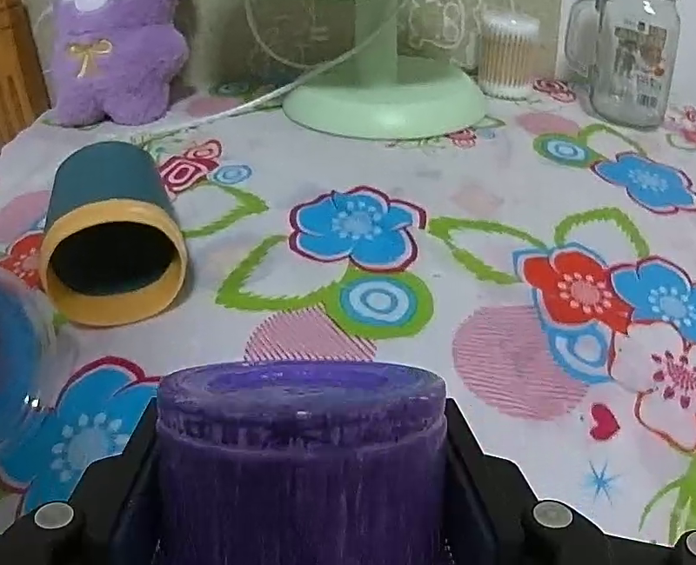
The cotton-swab tub at (508, 56) is how far from the camera? Roughly is fine. Reply in plain English. -> 44 centimetres or so.
The purple plush toy at (117, 11) is how far from the camera? Roughly is fine. Reply in plain English. -> 38 centimetres or so.
The spot at pixel (276, 556) is how far from the camera? Roughly is fine. Reply in plain English. -> 7 centimetres or so.
The spot at pixel (230, 36) is how far from the camera? Roughly is fine. Reply in plain English. -> 50 centimetres or so.
The flowered tablecloth at (478, 238) is how far from the camera? Roughly is fine. Reply in plain English. -> 28 centimetres or so.
The spot at pixel (176, 235) is how far from the camera? Roughly is fine. Reply in plain English. -> 22 centimetres or so.
